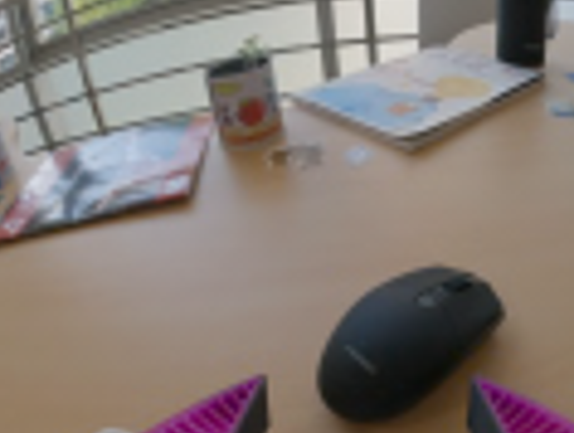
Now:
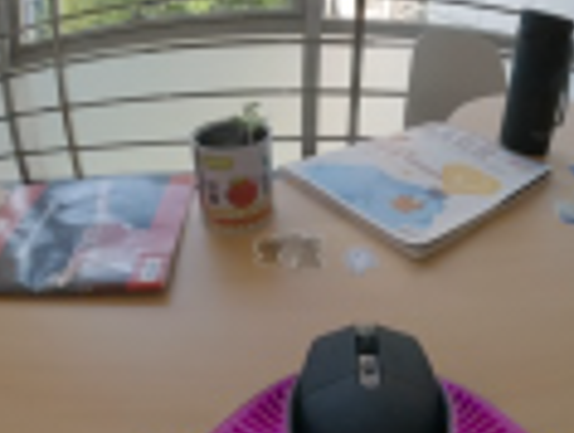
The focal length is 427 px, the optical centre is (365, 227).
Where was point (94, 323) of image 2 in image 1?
[128, 233]
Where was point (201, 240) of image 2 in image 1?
[220, 160]
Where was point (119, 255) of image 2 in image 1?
[148, 180]
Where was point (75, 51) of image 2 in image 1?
[93, 40]
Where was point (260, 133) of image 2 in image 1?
[263, 59]
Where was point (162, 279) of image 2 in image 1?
[187, 189]
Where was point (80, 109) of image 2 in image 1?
[105, 93]
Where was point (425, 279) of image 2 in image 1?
[420, 169]
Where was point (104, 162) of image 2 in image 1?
hidden
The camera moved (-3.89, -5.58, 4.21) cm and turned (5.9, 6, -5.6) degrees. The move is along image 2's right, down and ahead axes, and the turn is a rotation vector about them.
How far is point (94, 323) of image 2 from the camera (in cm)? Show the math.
In image 1: (128, 233)
Lens distortion: too large to triangulate
Depth ≈ 26.6 cm
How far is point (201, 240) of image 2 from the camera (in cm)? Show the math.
In image 1: (220, 160)
Lens distortion: too large to triangulate
Depth ≈ 36.4 cm
